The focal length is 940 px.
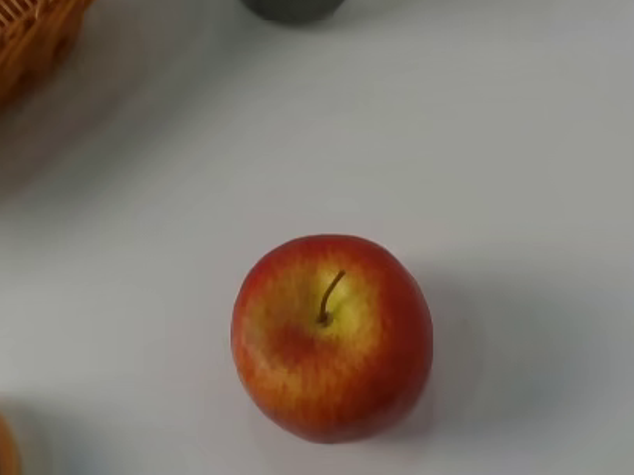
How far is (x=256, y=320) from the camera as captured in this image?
352 millimetres

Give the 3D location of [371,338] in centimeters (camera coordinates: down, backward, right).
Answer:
(3.7, -34.1, 2.0)

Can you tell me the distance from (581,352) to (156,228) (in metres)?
0.200

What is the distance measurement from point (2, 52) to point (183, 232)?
4.41 inches

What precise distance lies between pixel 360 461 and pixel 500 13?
22.8cm

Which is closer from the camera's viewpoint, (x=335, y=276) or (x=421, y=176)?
(x=335, y=276)

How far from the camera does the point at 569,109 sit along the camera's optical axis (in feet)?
1.451

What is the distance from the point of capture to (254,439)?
405mm

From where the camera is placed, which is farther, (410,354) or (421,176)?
(421,176)

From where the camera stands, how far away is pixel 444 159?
17.32 inches

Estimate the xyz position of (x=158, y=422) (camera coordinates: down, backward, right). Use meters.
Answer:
(0.080, -0.412, -0.069)

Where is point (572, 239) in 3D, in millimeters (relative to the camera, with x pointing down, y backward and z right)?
(1, -420, 115)

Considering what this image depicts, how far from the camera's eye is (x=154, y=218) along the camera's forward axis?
1.458 ft

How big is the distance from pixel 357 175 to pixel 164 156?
0.095 meters

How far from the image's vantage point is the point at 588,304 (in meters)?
0.410

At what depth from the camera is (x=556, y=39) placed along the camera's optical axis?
0.455 metres

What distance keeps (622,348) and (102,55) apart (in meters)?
0.288

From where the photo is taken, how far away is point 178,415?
0.412 metres

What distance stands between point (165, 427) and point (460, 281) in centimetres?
14.4

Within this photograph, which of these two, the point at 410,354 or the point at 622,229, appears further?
the point at 622,229

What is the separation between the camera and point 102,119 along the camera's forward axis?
46.6 centimetres
